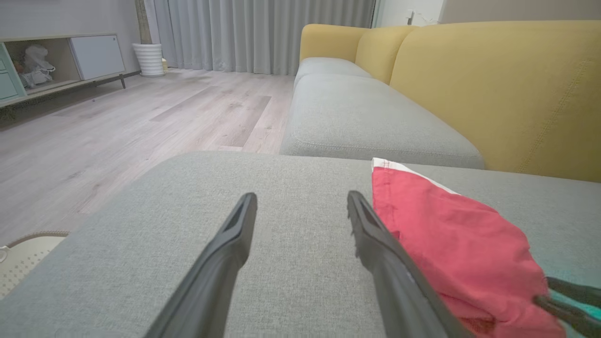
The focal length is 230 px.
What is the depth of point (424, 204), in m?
0.23
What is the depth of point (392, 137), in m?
0.62
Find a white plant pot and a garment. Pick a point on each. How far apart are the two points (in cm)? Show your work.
White plant pot: at (149, 52), depth: about 268.4 cm
Garment: at (464, 244), depth: about 19.7 cm
Gap in the image plane: about 252.6 cm
Depth gap = 268.4 - 19.7 = 248.7 cm
Distance = sqrt(gap in the image plane^2 + depth gap^2) = sqrt(252.6^2 + 248.7^2) = 354.5 cm
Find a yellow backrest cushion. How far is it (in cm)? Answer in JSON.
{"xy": [381, 41], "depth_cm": 169.0}
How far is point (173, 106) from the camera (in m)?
1.85
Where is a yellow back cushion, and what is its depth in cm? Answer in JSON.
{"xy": [504, 76], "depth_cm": 62.1}
